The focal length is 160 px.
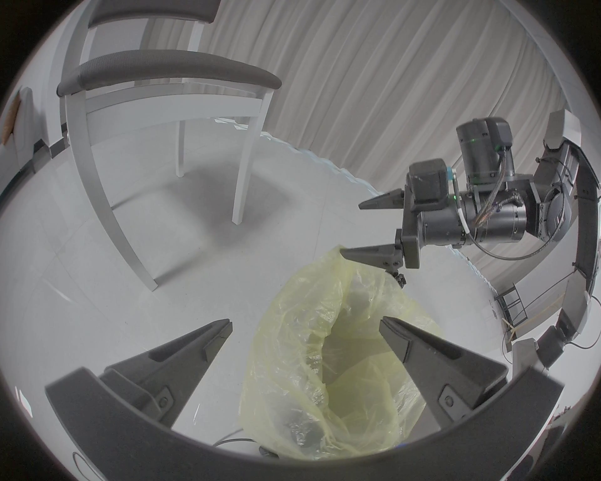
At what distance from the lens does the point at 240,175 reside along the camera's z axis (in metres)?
0.414

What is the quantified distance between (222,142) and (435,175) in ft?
3.861

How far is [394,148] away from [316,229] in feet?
3.503

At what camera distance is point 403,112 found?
87.1cm

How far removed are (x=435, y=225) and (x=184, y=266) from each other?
0.525 meters

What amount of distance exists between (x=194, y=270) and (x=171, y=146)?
2.719 feet

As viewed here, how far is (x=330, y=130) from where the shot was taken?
110.7cm

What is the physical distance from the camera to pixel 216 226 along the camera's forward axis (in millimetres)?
503

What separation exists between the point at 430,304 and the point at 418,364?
3.156 feet

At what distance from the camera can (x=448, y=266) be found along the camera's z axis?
1165 mm

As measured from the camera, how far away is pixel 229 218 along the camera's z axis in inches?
21.48

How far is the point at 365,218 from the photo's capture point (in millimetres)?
947

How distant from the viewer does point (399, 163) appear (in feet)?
3.789

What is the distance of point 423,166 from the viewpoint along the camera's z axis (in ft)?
0.420

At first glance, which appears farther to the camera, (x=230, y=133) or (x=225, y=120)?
(x=225, y=120)

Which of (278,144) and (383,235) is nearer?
(383,235)

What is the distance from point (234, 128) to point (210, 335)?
1.599 metres

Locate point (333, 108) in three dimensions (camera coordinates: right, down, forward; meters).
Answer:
(0.251, -1.013, 1.006)

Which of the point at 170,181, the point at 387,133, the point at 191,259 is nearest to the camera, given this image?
the point at 191,259

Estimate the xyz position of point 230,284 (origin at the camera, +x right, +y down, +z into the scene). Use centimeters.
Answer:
(-19.0, 11.6, 40.9)

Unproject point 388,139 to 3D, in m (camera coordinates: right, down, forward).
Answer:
(0.691, -0.805, 1.057)

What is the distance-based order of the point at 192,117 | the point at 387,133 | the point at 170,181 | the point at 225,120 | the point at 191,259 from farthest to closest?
the point at 225,120, the point at 387,133, the point at 170,181, the point at 191,259, the point at 192,117

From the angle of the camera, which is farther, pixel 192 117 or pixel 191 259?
pixel 191 259
